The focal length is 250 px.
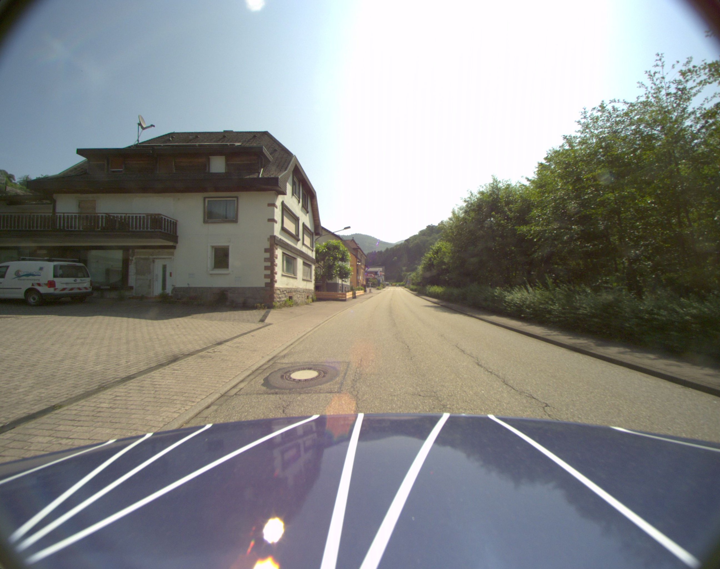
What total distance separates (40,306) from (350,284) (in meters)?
33.7

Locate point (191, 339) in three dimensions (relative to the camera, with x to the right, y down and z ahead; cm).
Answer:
(-472, 146, 704)

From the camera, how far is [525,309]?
1053 centimetres

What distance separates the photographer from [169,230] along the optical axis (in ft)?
44.2

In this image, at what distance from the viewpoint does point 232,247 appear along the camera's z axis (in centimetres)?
1371

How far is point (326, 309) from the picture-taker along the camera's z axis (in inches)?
673

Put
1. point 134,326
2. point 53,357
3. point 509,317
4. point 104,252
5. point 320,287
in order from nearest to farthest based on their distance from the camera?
point 53,357, point 134,326, point 509,317, point 104,252, point 320,287

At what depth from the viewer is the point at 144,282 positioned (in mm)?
13864

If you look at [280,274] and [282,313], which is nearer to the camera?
[282,313]

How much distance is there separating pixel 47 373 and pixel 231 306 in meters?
9.44

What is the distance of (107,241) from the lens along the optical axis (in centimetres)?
1259

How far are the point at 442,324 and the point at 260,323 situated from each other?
782 centimetres

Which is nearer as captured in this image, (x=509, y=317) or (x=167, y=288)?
(x=509, y=317)

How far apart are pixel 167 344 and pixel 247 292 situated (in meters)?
7.38

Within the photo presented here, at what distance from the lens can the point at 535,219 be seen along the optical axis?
13201mm

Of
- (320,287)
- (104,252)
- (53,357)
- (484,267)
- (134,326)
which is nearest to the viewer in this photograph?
(53,357)

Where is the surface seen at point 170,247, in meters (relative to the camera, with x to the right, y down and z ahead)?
(-10.28, -2.16, 13.64)

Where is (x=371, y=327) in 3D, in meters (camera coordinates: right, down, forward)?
(0.40, 1.62, 10.32)

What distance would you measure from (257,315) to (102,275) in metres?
9.95

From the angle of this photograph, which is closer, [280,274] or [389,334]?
[389,334]

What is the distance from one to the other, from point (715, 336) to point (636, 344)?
4.81ft

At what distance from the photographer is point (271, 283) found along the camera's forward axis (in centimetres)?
1360

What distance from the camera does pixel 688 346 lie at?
5.10 meters
